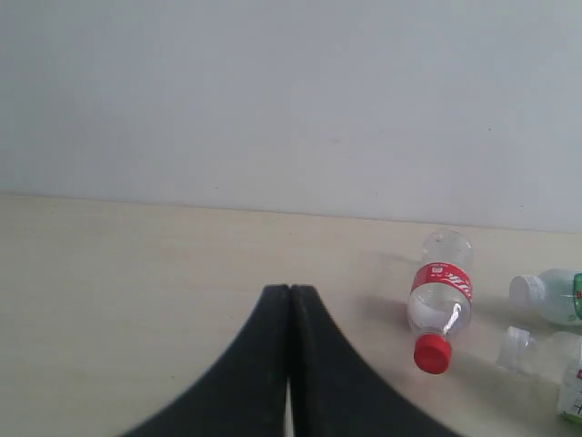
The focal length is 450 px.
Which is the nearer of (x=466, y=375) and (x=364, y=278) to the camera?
(x=466, y=375)

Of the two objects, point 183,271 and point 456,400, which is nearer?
point 456,400

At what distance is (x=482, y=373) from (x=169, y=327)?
0.303 metres

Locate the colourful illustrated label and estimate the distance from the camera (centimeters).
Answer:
[567, 375], 43.4 centimeters

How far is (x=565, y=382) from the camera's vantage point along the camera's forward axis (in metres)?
0.426

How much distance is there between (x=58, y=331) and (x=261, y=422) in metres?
0.428

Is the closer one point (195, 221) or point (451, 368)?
point (451, 368)

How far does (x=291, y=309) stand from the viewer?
0.100 metres

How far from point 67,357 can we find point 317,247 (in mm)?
334

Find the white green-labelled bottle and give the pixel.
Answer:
[551, 296]

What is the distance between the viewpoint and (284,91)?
2.081 ft

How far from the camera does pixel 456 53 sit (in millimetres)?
626

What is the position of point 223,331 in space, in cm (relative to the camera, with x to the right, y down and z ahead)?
(-6.5, 13.2, 44.3)

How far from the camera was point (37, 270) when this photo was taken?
0.505 metres

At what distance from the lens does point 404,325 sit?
48.3cm

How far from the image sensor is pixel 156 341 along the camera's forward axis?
42.1 centimetres

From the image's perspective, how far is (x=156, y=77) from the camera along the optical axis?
0.617 meters

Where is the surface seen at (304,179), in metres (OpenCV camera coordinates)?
(0.023, -0.029, 0.698)

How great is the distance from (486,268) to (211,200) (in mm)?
413
